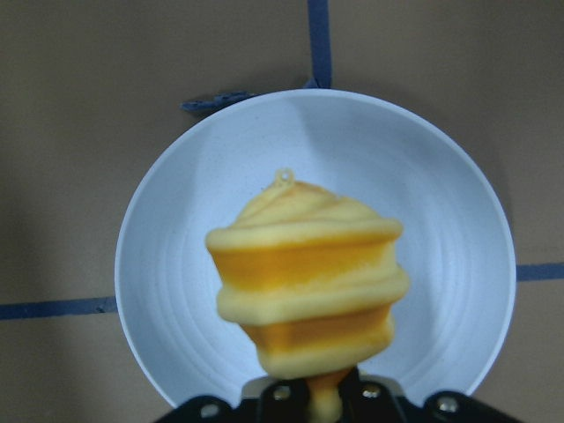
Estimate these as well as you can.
(1) How far from the camera would you say the bread at (x=308, y=282) is?
Solution: It's about 10.1 centimetres away.
(2) So how far is the plate at (x=177, y=265) from the bread at (x=308, y=282)?
Solution: I get 14.4 centimetres.
(3) Find the distance between the plate at (x=177, y=265) and the camera.
Solution: About 22.8 centimetres from the camera.
(4) depth from camera for the surface at (x=16, y=119)
Solution: It's about 22.2 centimetres away.
